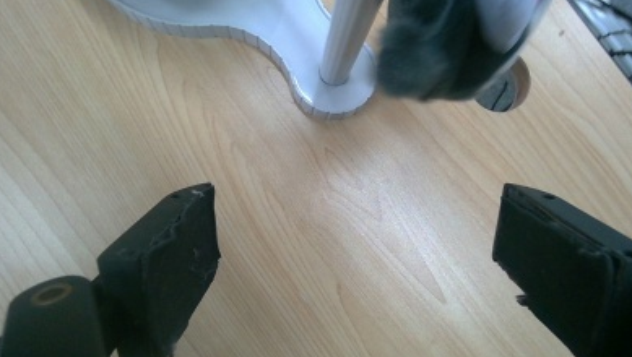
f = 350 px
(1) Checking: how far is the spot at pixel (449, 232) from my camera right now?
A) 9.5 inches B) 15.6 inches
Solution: A) 9.5 inches
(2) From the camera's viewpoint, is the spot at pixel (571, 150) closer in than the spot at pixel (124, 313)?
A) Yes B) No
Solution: B) No
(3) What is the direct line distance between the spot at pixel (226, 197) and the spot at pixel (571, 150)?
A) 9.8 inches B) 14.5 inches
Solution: A) 9.8 inches
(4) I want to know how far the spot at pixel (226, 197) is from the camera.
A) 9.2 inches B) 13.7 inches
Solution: A) 9.2 inches
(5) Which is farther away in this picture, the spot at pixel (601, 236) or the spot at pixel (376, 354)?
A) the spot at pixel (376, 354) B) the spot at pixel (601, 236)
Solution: A) the spot at pixel (376, 354)
